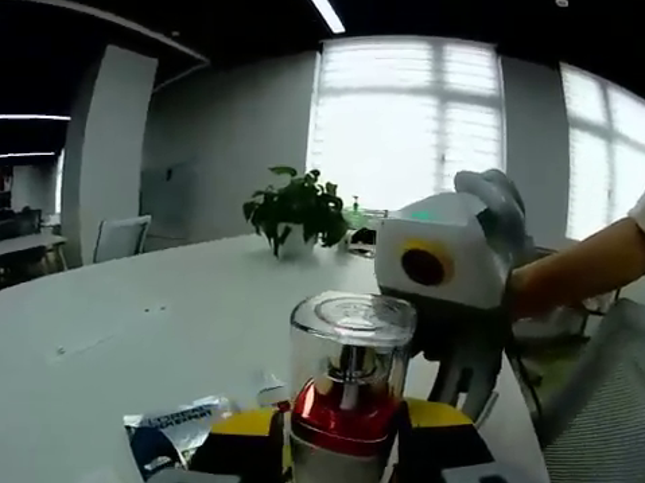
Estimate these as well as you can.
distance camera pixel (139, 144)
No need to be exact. About 235cm
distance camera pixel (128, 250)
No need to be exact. About 111cm
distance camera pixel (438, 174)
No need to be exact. About 219cm
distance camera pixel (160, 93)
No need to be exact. About 305cm
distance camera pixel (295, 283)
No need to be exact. About 70cm
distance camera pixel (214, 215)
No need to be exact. About 282cm
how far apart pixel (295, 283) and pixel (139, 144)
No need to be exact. About 269cm
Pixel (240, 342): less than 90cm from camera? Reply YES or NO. YES
